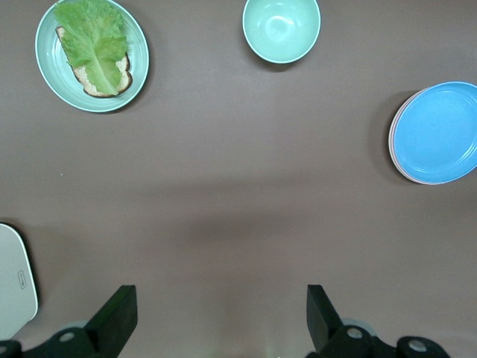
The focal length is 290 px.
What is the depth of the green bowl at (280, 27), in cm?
51.3
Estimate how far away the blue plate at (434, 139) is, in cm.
58.3
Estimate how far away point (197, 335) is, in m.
0.674
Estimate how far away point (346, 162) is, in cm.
60.0
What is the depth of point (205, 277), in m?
0.642
